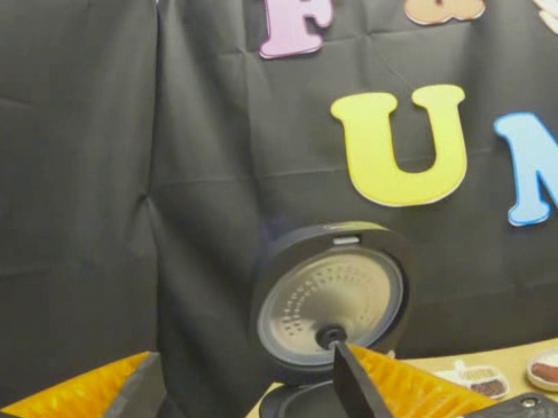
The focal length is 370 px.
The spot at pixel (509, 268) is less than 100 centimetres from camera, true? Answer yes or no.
yes
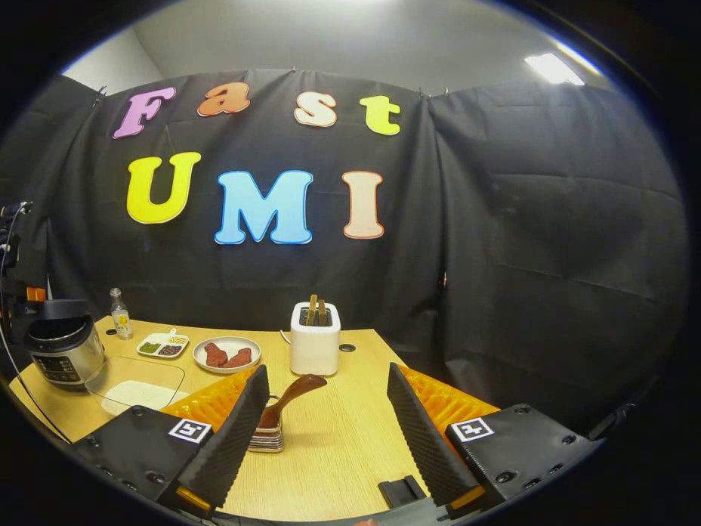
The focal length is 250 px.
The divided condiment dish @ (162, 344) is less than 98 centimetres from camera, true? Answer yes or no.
yes
